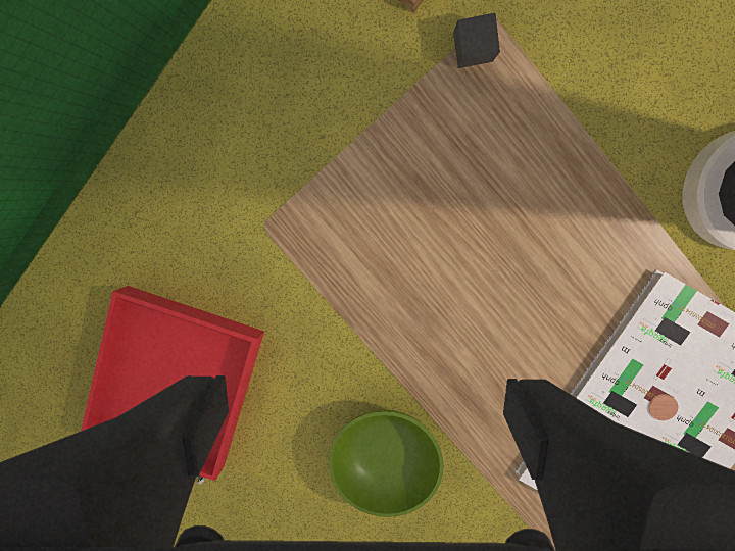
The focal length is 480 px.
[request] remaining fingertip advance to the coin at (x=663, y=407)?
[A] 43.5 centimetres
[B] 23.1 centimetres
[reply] [B] 23.1 centimetres
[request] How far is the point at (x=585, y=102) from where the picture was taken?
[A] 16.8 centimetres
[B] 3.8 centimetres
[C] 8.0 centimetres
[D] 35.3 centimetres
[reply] [D] 35.3 centimetres
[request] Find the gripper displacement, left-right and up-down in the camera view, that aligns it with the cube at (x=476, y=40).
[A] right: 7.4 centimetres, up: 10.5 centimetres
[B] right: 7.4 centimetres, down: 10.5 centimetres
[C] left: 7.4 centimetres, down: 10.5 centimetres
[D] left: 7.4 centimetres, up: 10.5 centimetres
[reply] [A] right: 7.4 centimetres, up: 10.5 centimetres
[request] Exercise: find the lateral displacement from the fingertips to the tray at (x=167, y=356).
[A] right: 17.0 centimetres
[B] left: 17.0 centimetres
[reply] [B] left: 17.0 centimetres
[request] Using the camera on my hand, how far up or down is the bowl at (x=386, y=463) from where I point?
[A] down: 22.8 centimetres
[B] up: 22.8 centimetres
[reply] [A] down: 22.8 centimetres
